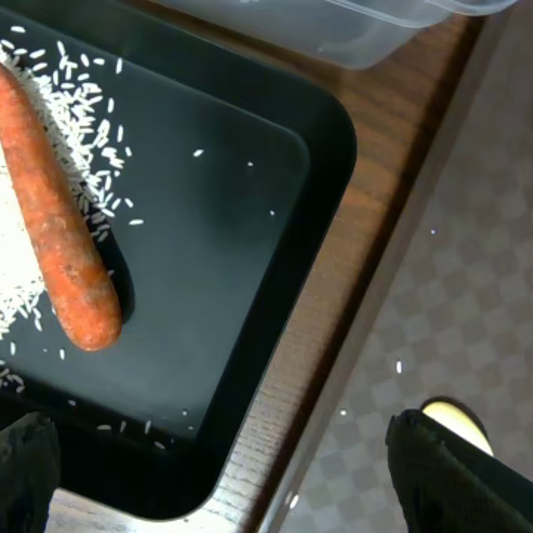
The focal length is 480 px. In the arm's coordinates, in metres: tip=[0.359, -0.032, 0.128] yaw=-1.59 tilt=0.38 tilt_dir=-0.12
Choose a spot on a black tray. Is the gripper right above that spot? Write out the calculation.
Black tray: pixel (210, 265)
Where the gripper would land: (206, 317)
Error right in the picture ≈ 0.002 m
Error up in the picture ≈ 0.025 m
Picture right, in the arm's axes = (cos(yaw), sin(yaw)) = (cos(-1.59), sin(-1.59)) = (-0.019, -1.000)
Picture up, in the arm's axes = (-sin(yaw), cos(yaw)) = (1.000, -0.019)
Move = error right × picture right + error up × picture up = 0.002 × (-0.019, -1.000) + 0.025 × (1.000, -0.019) = (0.025, -0.002) m
New position = tip + move = (0.359, -0.032) + (0.025, -0.002) = (0.384, -0.034) m
Distance to move = √(0.025² + (-0.002)²) = 0.025 m
Lined up (within 0.02 m)? 0.025 ≥ 0.02, so no
